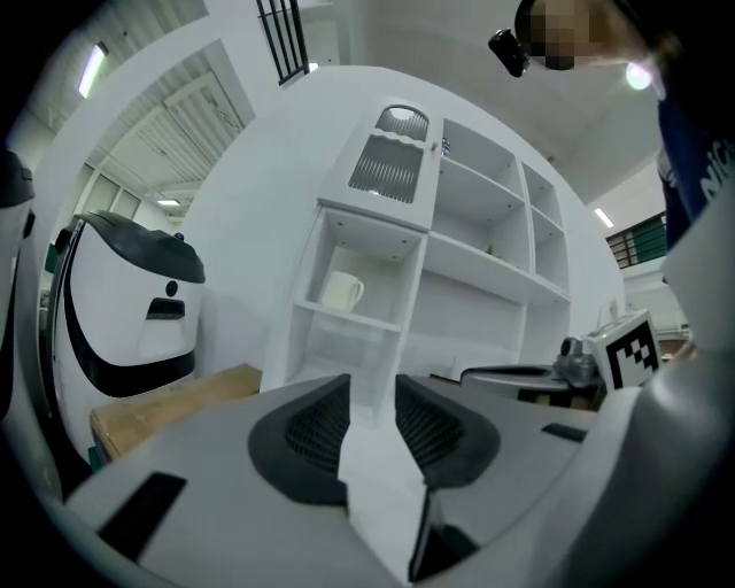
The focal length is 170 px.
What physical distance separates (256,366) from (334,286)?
574 millimetres

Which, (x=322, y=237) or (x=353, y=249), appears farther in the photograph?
(x=353, y=249)

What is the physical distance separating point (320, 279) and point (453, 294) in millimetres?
529

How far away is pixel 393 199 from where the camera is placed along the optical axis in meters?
0.416

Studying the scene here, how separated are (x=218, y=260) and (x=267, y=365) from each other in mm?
738

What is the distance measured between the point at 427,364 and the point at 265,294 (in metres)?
0.745

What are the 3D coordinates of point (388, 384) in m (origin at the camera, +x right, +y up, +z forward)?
(0.043, -0.205, 0.362)

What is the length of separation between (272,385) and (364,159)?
0.654 m

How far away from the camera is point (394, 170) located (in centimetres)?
43.1

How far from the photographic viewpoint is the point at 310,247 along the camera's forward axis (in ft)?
1.320

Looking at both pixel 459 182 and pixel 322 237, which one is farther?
pixel 459 182

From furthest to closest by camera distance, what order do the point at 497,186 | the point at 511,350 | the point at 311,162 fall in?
the point at 311,162 > the point at 511,350 > the point at 497,186

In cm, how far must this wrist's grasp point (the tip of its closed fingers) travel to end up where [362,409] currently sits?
39.7

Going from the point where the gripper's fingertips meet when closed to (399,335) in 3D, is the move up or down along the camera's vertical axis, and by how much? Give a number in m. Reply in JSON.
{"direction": "down", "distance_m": 0.045}

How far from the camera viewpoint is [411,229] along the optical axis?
0.423 metres

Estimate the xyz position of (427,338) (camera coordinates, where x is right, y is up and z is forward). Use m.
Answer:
(0.231, -0.179, 0.656)

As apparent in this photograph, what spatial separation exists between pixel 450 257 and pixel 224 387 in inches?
32.35

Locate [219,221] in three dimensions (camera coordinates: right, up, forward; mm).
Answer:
(-840, 407, 756)

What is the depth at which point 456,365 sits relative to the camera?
642mm

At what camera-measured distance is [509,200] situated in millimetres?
521

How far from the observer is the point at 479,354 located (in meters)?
0.656

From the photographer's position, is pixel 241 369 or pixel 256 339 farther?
pixel 256 339

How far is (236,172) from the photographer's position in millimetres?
810

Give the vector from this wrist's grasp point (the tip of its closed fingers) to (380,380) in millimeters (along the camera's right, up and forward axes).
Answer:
(22, -181, 325)

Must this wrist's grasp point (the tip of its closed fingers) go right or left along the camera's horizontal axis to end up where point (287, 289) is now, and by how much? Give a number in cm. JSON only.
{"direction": "left", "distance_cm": 19.5}

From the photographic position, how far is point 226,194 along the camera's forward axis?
783 mm

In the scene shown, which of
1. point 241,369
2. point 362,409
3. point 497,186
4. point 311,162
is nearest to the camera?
point 362,409
